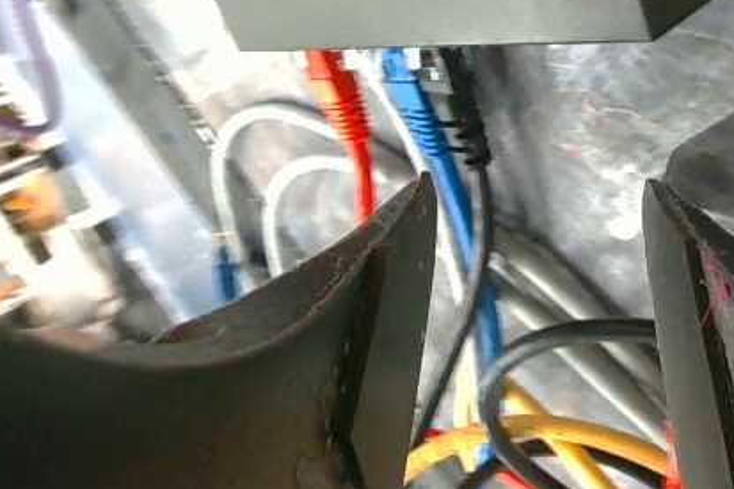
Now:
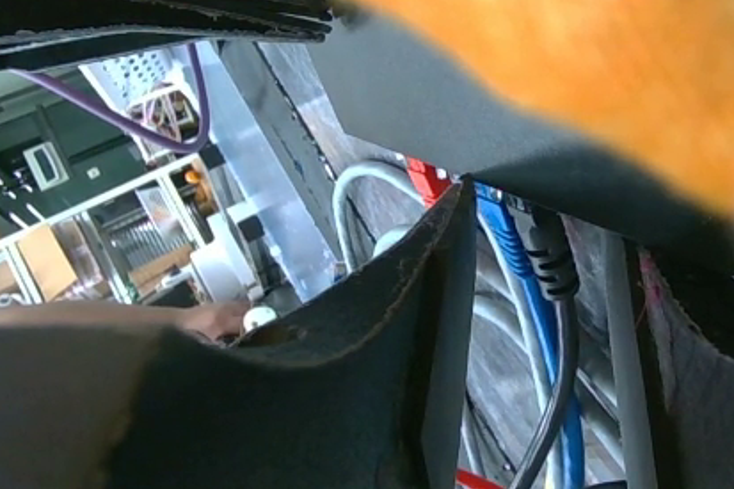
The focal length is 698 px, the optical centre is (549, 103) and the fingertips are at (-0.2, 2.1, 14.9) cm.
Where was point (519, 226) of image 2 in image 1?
[434, 99]
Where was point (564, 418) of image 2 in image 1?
[480, 303]
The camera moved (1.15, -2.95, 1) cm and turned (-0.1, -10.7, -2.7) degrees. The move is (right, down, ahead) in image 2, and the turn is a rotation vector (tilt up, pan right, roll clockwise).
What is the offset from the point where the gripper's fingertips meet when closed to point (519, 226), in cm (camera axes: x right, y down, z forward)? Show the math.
Same point in image 1: (434, 99)
Lens distortion: small
Without the rotation = (434, 99) rotated by (0.1, 10.7, 2.7) degrees = (566, 96)
Disparity in y = 96 - 226 = -130 px
Pixels from centre = 96 - 103 = -7 px
Depth = (focal length · move down - pixels from centre · move ahead) / disparity = (698 · (-2.95) - (-7) · 1) / (-130) = (-2059.1 - (-7)) / (-130) = -2052.1 / (-130) = 15.8 cm
Right of the camera = (x - centre x) · depth / focal length = (519 - 549) · 15.8 / 698 = -0.7 cm
Down from the camera = (y - centre y) · depth / focal length = (226 - 103) · 15.8 / 698 = 2.8 cm
Offset = (right, down, depth) - fingertips = (-0.7, 2.8, 15.8) - (-0.2, 2.1, 14.9) = (-0.5, 0.7, 0.9) cm
Between the fingers? maybe
